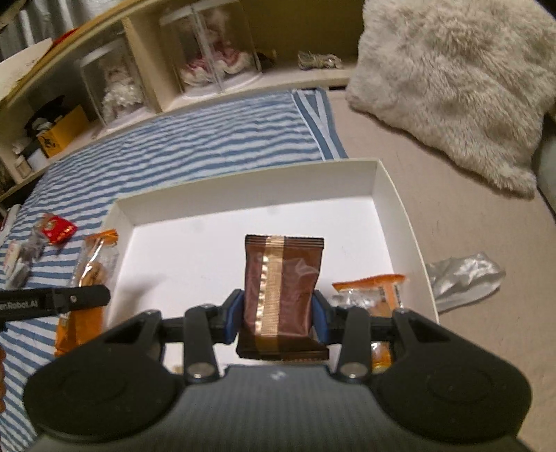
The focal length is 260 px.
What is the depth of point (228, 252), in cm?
26.5
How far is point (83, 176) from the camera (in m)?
0.417
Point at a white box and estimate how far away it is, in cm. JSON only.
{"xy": [243, 198], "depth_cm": 28.5}
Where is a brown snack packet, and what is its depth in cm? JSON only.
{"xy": [282, 278], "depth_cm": 12.8}
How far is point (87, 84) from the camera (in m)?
0.419
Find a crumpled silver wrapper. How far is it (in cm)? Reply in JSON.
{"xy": [466, 274], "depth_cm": 20.7}
